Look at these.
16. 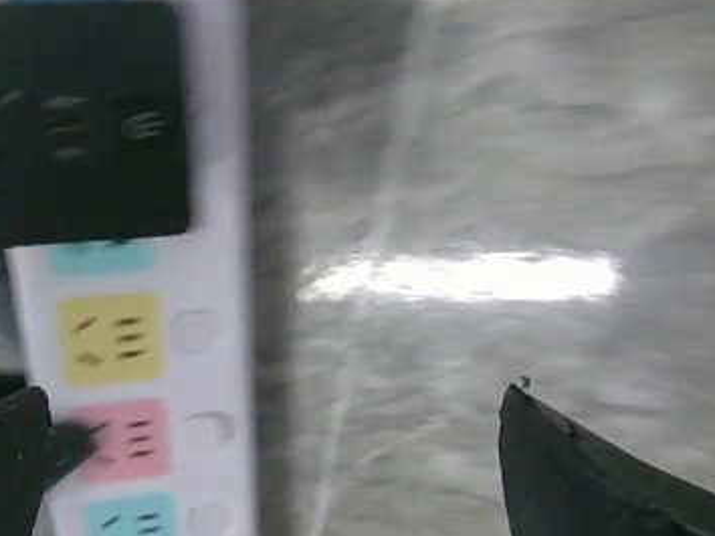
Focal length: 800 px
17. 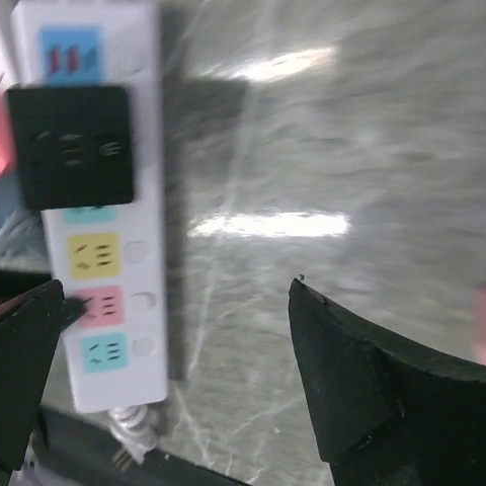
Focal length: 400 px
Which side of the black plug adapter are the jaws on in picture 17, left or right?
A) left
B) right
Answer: B)
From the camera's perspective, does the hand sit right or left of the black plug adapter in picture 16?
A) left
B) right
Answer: B)
